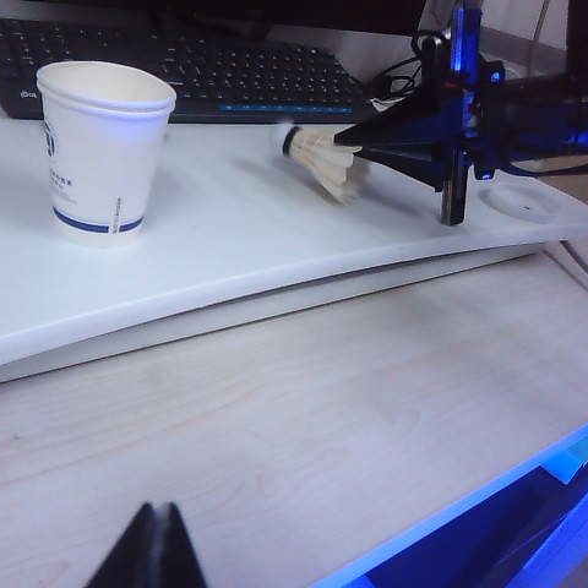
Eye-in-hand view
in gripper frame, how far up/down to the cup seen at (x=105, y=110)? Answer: Up: 2.5 cm.
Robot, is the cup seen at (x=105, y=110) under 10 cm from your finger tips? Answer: Nope.
